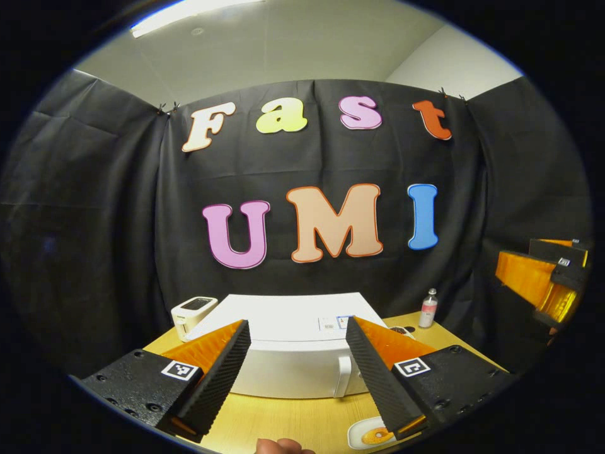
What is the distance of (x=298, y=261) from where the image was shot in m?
0.716

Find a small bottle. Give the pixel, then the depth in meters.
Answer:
(427, 309), 0.553 meters

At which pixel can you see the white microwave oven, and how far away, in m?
(287, 353), 0.282 m

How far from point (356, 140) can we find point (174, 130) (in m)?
0.883

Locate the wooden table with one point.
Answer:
(293, 419)

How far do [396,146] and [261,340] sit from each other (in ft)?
2.852

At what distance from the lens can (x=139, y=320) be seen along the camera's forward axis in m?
0.589

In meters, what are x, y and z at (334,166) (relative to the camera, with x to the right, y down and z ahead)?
(0.125, -0.260, 0.732)

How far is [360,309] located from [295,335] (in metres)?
0.179

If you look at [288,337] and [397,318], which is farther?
[397,318]

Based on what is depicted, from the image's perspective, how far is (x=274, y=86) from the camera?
766mm

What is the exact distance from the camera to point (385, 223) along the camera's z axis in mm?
708

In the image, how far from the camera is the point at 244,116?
0.761m

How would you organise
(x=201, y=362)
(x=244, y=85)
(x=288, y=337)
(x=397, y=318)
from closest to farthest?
(x=201, y=362)
(x=288, y=337)
(x=397, y=318)
(x=244, y=85)

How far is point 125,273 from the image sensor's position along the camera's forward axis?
57.2 centimetres

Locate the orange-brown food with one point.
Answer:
(376,435)

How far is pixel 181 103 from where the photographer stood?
80.4 cm

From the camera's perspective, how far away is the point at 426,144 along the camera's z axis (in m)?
0.691

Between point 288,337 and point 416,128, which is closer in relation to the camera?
point 288,337

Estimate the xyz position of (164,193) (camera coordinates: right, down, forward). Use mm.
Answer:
(-637, -180, 763)

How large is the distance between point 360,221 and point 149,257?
3.060ft
